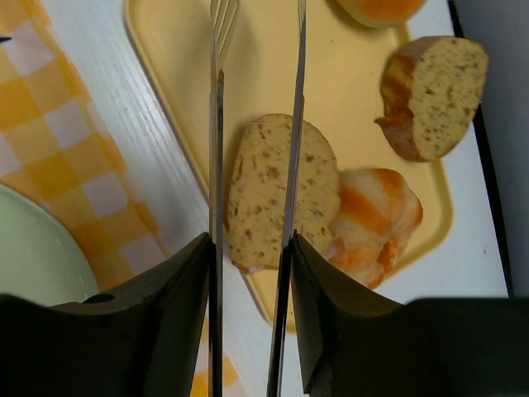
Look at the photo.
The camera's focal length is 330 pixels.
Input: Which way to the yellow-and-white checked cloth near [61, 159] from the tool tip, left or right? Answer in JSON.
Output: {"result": "left"}
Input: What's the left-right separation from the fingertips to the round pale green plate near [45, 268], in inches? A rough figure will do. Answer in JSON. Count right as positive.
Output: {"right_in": -6}
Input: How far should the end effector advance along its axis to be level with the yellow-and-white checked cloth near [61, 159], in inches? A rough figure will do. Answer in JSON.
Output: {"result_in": 3}
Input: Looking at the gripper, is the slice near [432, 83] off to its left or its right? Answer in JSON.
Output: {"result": "right"}
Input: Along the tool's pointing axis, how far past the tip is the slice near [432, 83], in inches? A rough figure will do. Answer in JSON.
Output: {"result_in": 7}
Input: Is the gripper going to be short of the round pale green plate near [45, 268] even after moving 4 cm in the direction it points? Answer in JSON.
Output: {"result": false}
